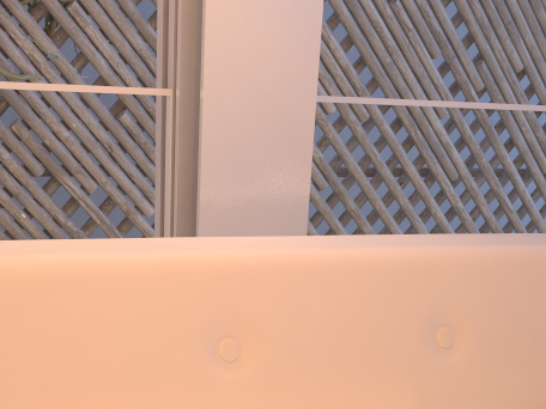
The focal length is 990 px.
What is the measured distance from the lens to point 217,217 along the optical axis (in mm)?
1264

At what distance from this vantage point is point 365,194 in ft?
11.1

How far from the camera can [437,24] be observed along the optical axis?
135 inches

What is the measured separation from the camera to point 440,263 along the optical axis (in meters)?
0.96

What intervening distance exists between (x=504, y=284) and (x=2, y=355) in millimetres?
488

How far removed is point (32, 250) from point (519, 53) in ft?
9.89

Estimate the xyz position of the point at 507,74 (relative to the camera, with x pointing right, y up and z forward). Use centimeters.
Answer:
(76, 39, 362)

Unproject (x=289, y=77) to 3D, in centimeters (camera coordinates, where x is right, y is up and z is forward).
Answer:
(2, 14, 129)

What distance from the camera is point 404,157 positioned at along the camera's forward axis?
3419mm

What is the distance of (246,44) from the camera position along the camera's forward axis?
126 cm

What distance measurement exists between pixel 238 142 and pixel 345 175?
219 centimetres

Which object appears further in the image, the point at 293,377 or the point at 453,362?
the point at 453,362

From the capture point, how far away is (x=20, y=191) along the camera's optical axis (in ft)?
8.99

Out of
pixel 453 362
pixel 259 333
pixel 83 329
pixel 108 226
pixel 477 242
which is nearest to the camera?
pixel 83 329

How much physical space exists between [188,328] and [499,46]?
291 centimetres

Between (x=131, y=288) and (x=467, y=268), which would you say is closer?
(x=131, y=288)

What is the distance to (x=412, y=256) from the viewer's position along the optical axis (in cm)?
95

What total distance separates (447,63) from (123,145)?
3.81ft

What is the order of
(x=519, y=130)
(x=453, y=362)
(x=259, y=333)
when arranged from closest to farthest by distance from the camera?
(x=259, y=333)
(x=453, y=362)
(x=519, y=130)

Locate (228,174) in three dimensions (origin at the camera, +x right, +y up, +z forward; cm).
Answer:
(-5, 3, 127)

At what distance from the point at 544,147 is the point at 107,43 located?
166 centimetres

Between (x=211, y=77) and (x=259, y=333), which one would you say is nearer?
(x=259, y=333)

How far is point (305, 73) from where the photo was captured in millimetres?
1298
